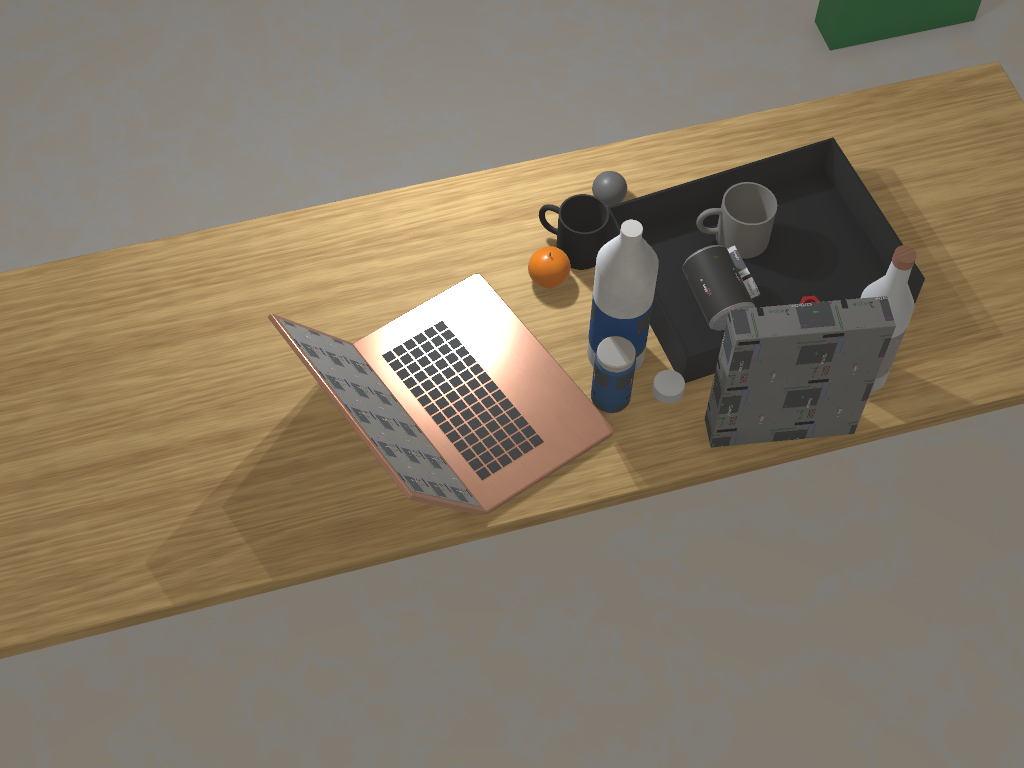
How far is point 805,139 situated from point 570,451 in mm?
733

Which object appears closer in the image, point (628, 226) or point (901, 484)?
point (628, 226)

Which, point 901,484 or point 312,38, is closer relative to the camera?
point 901,484

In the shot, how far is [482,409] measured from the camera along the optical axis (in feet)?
7.874

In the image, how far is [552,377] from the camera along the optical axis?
2.433m

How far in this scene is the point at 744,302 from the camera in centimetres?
238.4

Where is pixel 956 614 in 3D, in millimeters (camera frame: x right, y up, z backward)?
(818, -424, -2977)

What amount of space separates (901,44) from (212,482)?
2137mm

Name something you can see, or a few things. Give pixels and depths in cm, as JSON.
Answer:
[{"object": "ball", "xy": [610, 187], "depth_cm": 257.7}, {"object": "box", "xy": [797, 370], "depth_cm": 222.7}]

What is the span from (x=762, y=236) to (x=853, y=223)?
18.0 centimetres

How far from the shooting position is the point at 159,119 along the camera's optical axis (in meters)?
3.578

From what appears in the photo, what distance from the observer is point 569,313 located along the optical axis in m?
2.510

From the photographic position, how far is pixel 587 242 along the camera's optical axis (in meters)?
2.494

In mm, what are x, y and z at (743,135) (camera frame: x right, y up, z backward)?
(387, 416, -2707)

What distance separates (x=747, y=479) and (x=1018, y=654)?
587 millimetres

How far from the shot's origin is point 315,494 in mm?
2335

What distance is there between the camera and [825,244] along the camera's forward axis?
2.585 meters

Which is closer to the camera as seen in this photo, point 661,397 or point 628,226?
point 628,226
